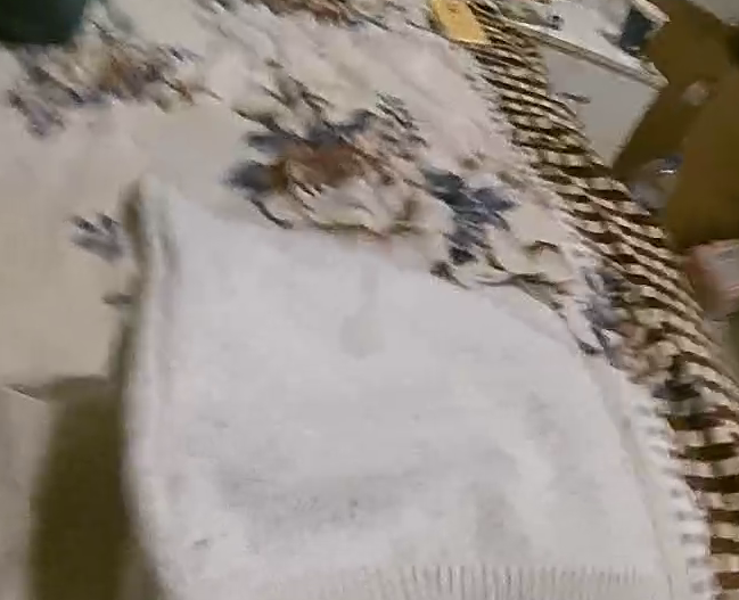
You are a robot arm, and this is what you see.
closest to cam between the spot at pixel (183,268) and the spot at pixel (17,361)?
the spot at pixel (183,268)
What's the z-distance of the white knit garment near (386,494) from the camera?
253 mm
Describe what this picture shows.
A blurry close view shows a white knit item with a ribbed edge lying on floral fabric, with a dark and light striped border along the right side and some clutter beyond it.
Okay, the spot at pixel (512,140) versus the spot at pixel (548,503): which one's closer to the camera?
the spot at pixel (548,503)
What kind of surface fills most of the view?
A patterned fabric cover
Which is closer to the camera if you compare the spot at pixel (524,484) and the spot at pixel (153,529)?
the spot at pixel (153,529)
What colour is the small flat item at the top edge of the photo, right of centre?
It is yellow.
